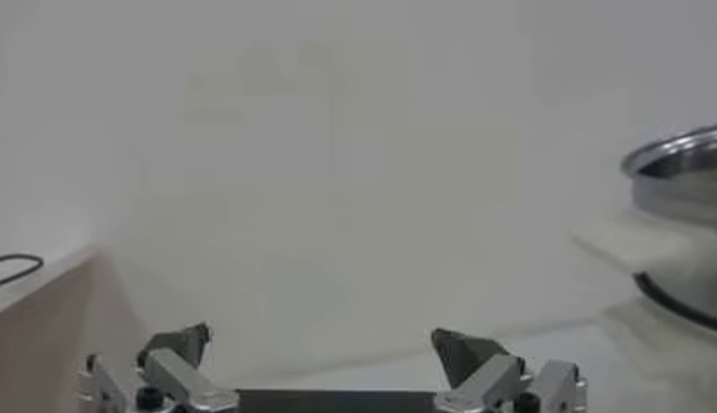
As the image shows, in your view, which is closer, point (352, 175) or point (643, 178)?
point (643, 178)

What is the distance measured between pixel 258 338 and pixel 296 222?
0.15m

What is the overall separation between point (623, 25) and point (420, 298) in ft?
1.19

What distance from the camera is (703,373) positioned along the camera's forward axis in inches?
12.12

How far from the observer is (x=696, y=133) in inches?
17.00

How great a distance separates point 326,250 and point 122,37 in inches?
13.23

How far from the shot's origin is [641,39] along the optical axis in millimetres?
622

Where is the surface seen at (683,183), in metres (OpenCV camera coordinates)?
(0.162, -0.012, 0.305)

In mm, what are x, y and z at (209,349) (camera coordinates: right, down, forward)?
(-180, 171, 674)

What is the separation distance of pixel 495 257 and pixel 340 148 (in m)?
0.21

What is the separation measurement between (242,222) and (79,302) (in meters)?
0.23

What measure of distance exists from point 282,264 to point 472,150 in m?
0.25

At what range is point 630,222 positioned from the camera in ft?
1.11

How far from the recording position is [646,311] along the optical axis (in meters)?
0.36

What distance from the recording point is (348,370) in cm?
65.8

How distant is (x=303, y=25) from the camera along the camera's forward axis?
62.3cm

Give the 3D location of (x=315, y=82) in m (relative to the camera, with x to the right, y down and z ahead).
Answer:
(-0.049, -0.137, 0.631)

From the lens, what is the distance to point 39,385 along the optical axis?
0.69 m

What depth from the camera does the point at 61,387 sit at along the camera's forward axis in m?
0.69
